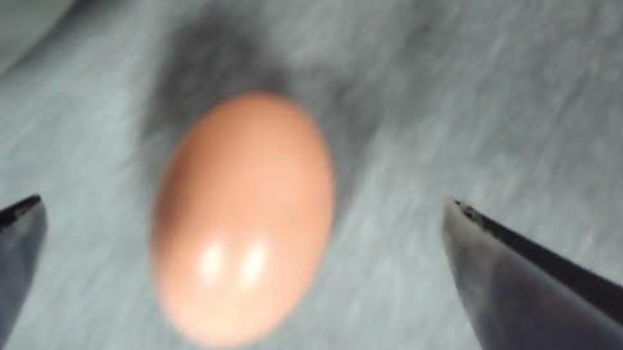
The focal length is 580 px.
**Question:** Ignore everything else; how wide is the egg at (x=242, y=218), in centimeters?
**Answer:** 4.1 cm wide.

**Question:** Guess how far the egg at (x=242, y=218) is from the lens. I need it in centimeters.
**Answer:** Depth: 12.6 cm.

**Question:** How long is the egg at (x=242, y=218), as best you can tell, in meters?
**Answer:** I'd say 0.061 m.

